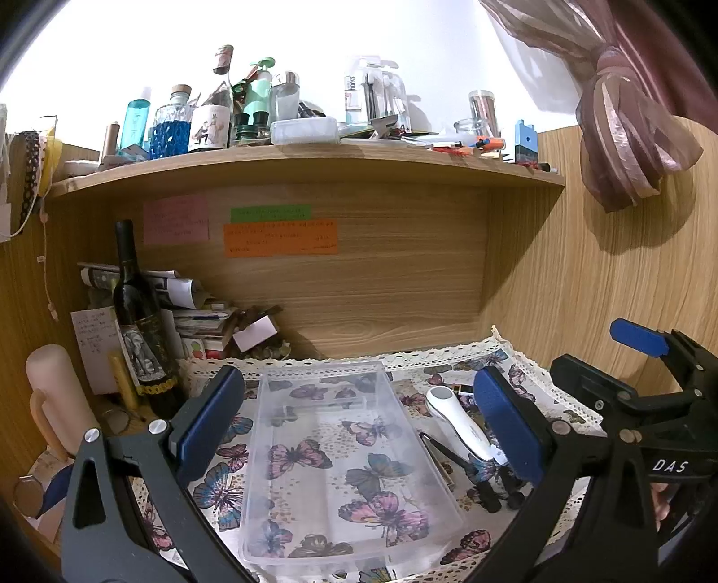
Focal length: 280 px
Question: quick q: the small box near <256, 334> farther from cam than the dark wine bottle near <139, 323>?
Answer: yep

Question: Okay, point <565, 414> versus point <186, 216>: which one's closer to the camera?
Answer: point <565, 414>

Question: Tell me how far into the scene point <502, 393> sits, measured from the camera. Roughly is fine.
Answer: 0.08 m

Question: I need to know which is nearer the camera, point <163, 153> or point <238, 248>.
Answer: point <163, 153>

